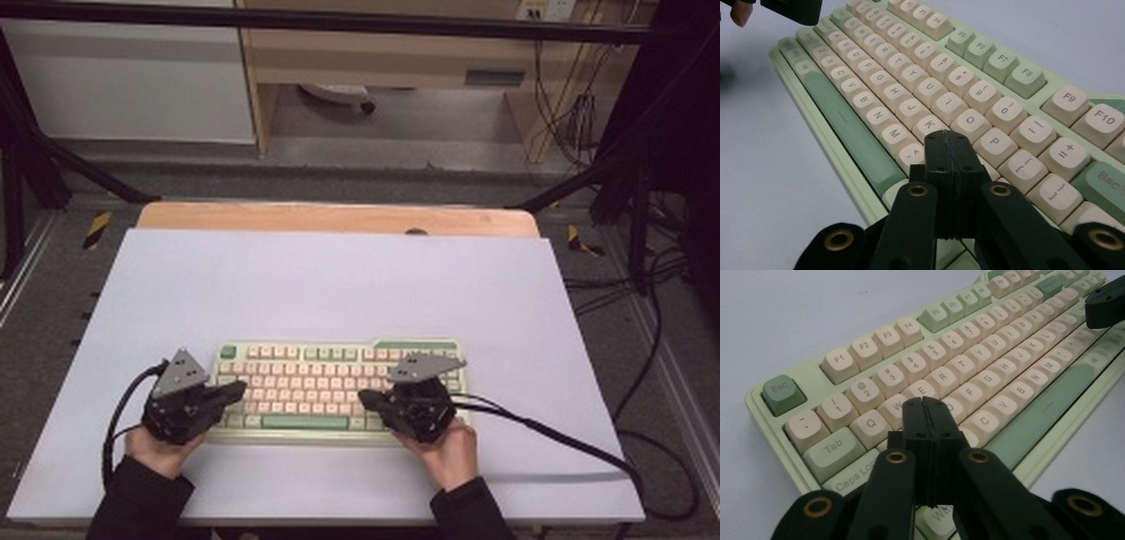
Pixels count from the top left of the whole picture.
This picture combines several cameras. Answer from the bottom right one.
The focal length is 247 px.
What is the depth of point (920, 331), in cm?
17.6
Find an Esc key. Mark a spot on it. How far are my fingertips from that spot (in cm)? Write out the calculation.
Where the fingertips would meet: pixel (917, 420), depth ≈ 11.4 cm
Esc key: pixel (782, 393), depth ≈ 13.3 cm
Ahead = object depth - fingertip depth = 13.3 - 11.4 = 1.9 cm
Right of the fingertips ≈ -7.1 cm
Down from the fingertips ≈ -1.3 cm
Straight-line distance = √(ahead² + right² + down²) = √(1.9² + (-7.1)² + (-1.3)²) = 7.5 cm
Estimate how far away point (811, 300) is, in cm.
25.1
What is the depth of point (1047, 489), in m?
0.149
